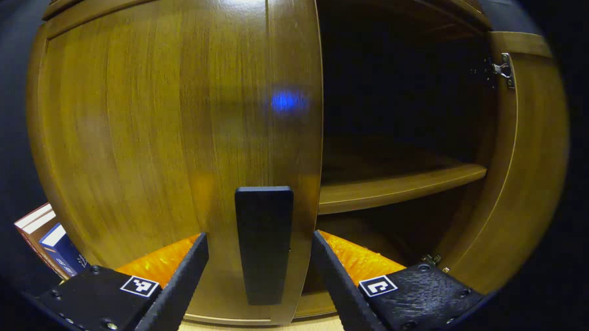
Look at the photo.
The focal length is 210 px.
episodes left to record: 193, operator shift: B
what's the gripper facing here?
It's facing a wooden cabinet with one door open and dark surroundings.
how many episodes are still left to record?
There are 193 episodes left to record.
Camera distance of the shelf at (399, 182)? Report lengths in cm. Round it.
about 18 cm
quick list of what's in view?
cabinet, open door, dark handle, shelf, books, gripper fingers
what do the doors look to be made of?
varnished wood or wood veneer
